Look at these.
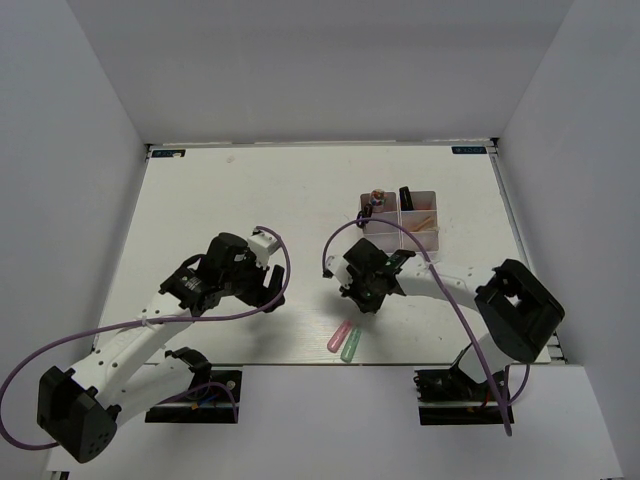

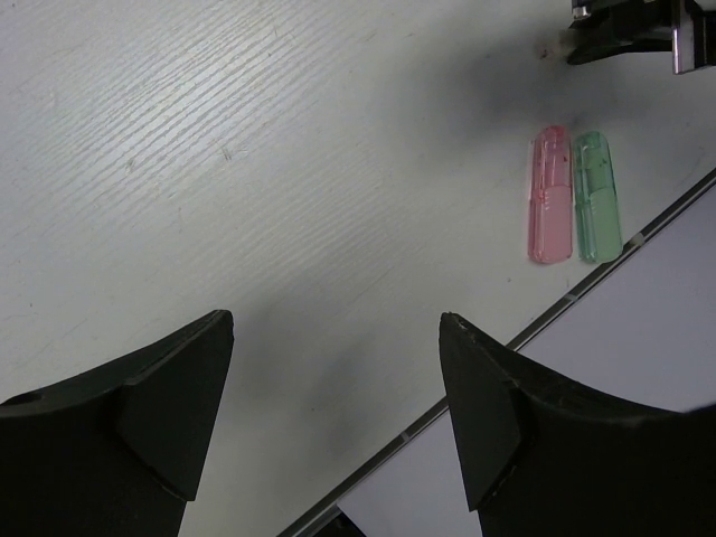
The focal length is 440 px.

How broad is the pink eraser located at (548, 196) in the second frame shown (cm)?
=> Approximately 2.6 cm.
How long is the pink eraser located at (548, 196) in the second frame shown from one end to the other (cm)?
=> Approximately 8.5 cm.
